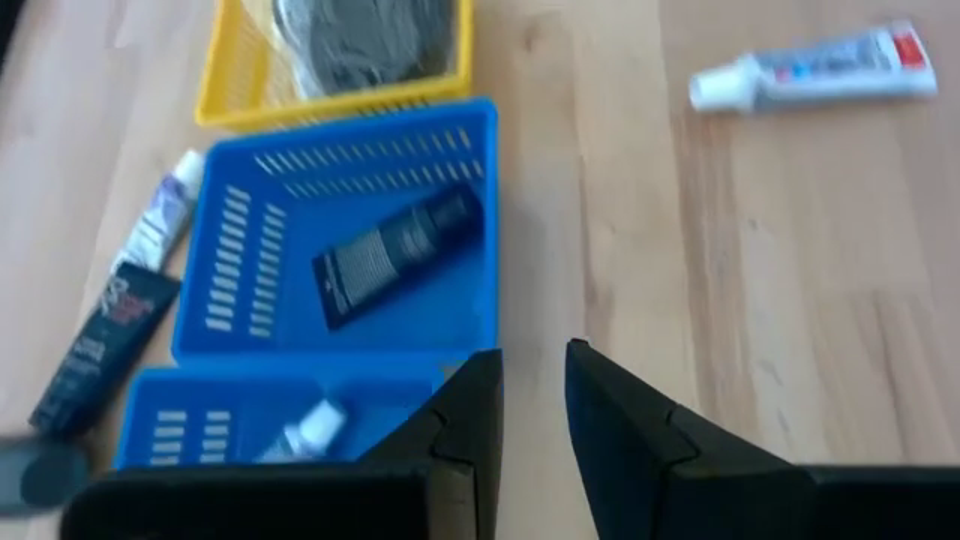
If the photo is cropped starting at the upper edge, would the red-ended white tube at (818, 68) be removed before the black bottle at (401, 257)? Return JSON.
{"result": "yes"}

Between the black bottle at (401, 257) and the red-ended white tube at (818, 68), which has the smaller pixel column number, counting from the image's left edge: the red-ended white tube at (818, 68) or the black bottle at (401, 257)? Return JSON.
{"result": "the black bottle"}

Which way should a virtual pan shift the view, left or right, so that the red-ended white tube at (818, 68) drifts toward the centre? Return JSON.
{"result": "right"}

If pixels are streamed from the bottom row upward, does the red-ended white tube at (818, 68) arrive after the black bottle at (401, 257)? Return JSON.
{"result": "yes"}

